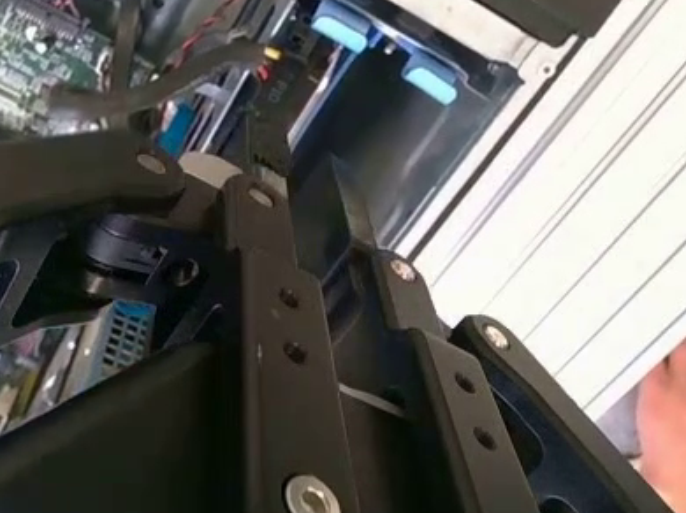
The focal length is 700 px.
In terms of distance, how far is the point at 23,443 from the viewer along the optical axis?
0.06m

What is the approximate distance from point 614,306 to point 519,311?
62 millimetres

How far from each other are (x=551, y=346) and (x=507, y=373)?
0.39 m

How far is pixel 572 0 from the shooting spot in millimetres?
183

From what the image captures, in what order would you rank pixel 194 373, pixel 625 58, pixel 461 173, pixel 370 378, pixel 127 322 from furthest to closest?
1. pixel 625 58
2. pixel 127 322
3. pixel 461 173
4. pixel 370 378
5. pixel 194 373

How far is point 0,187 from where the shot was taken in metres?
0.09

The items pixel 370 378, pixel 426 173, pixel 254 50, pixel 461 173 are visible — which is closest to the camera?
pixel 370 378

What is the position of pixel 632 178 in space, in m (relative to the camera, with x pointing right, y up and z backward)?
(0.167, 0.046, -0.420)

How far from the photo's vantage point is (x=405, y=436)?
92 mm

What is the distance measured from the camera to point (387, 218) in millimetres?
252

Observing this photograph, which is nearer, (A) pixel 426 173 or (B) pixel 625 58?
(A) pixel 426 173

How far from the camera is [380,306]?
0.374 ft

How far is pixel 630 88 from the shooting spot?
0.39 metres

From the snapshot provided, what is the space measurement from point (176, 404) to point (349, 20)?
14.5 centimetres

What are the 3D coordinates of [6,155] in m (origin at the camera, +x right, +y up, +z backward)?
(-0.046, 0.014, -0.090)

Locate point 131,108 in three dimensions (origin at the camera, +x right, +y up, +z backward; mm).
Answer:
(-53, 37, -167)

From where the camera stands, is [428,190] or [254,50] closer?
[254,50]

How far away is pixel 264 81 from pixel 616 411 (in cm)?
63.2

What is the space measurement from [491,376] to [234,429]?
55 millimetres

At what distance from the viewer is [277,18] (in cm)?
19.7

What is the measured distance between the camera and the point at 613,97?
39.2 cm

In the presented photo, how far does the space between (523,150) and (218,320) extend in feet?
1.11
